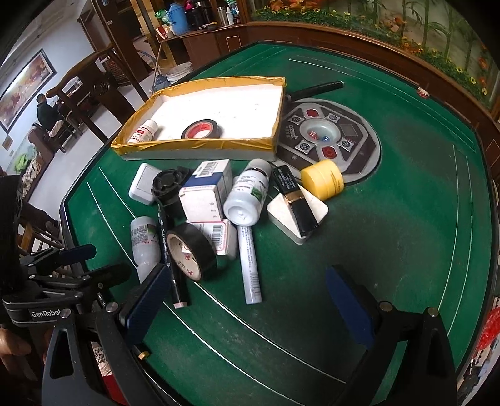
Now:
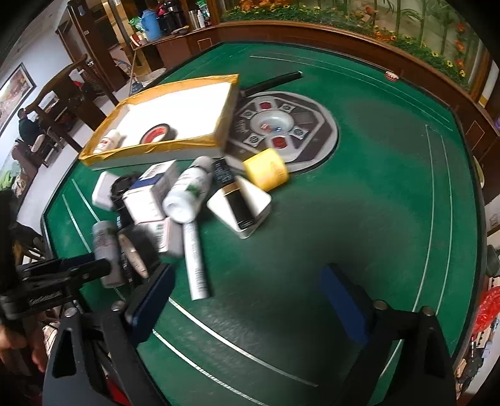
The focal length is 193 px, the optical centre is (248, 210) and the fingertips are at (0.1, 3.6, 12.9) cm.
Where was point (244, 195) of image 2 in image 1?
[308, 204]
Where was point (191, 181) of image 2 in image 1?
[254, 184]
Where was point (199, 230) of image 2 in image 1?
[253, 233]
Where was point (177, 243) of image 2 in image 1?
[233, 246]
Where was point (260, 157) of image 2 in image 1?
[320, 166]
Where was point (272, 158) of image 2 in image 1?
[332, 168]
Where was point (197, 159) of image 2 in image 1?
[253, 161]
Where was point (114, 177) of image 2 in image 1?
[156, 170]
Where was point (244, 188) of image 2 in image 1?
[304, 196]
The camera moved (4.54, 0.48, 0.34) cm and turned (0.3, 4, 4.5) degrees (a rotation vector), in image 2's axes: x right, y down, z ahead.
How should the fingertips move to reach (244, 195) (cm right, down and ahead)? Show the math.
Same point in image 1: (308, 204)
Lens distortion: small
Corrected for the turn = (308, 204) rotated by (-0.3, -4, -4.5) degrees = (293, 201)
Shift in x = 293 - 244 = 49 px
Pixels from centre = 293 - 248 = 45 px
Depth = (focal length · move right - pixels from centre · move ahead) / shift = (193 · 4.54 - 45 · 0.34) / 49 = (876.22 - 15.3) / 49 = 860.92 / 49 = 17.6 cm
Right of the camera = (x - centre x) · depth / focal length = (244 - 248) · 17.6 / 193 = -0.4 cm
Down from the camera = (y - centre y) · depth / focal length = (195 - 210) · 17.6 / 193 = -1.4 cm
Offset = (right, down, depth) - fingertips = (-0.4, -1.4, 17.6) - (0.1, 3.6, 12.9) = (-0.5, -5.0, 4.7) cm
Would the fingertips close on that exact spot? no
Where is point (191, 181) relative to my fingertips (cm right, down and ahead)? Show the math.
Same point in image 1: (254, 184)
Lens distortion: small
Corrected for the turn = (254, 184) rotated by (-0.3, -4, -4.5) degrees = (239, 185)
Shift in x = 239 - 191 = 48 px
Pixels from centre = 239 - 248 = -9 px
Depth = (focal length · move right - pixels from centre · move ahead) / shift = (193 · 4.54 - (-9) · 0.34) / 48 = (876.22 - (-3.06)) / 48 = 879.28 / 48 = 18.3 cm
Right of the camera ≈ -5.7 cm
Down from the camera ≈ -2.8 cm
Offset = (right, down, depth) - fingertips = (-5.7, -2.8, 18.3) - (0.1, 3.6, 12.9) = (-5.8, -6.4, 5.4) cm
Would the fingertips close on that exact spot? no
